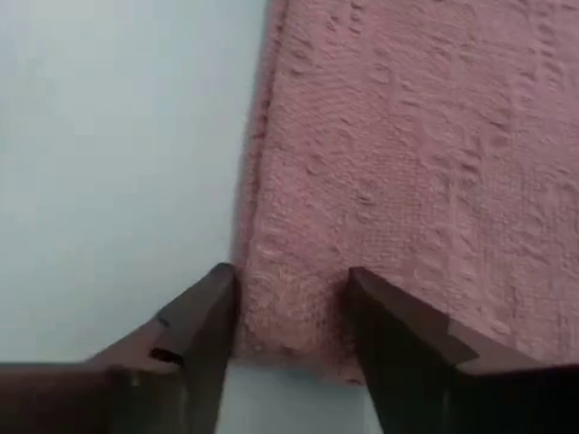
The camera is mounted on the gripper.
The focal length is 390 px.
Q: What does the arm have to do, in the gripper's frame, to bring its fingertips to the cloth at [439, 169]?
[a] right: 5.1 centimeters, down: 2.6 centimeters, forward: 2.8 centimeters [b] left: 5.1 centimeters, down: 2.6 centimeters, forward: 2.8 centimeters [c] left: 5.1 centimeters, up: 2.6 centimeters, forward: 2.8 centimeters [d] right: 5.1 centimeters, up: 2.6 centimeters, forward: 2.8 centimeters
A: d
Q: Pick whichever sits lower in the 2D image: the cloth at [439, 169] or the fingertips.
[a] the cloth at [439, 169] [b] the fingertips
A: b
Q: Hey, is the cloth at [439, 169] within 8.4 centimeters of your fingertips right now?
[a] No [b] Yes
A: b
